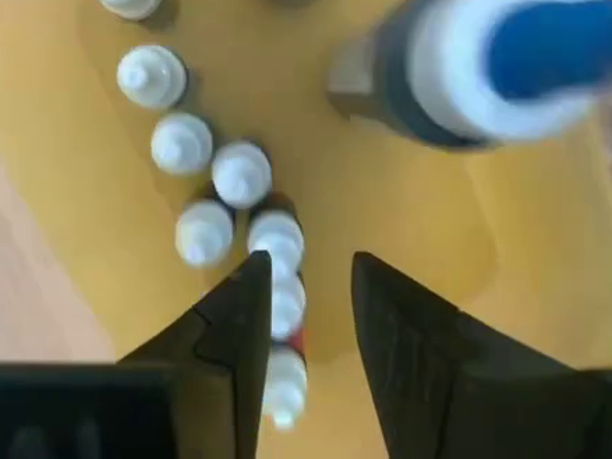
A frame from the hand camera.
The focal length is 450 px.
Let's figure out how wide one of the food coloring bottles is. About 18mm.
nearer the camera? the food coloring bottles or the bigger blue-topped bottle The bigger blue-topped bottle.
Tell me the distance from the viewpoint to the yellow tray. About 182mm.
